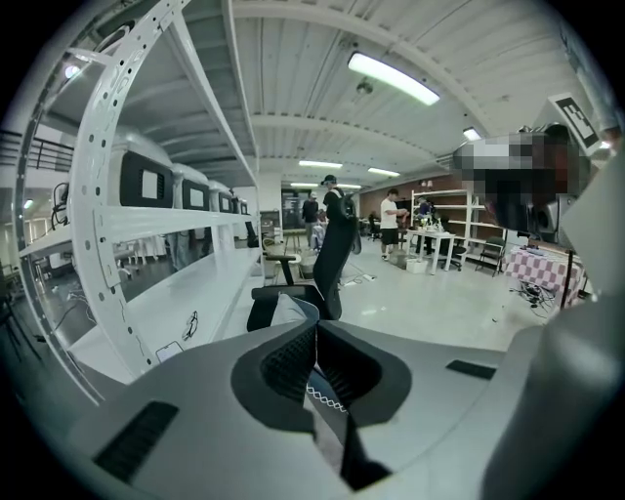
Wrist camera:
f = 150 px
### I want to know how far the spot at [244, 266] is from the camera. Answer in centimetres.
~114.4 cm.

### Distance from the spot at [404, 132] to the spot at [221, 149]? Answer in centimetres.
~348.7 cm.

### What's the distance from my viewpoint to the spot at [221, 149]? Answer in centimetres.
~70.1 cm.

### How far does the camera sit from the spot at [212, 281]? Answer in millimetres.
~789 mm.

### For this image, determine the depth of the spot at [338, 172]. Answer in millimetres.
~4778 mm.

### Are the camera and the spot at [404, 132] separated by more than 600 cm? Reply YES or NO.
NO.

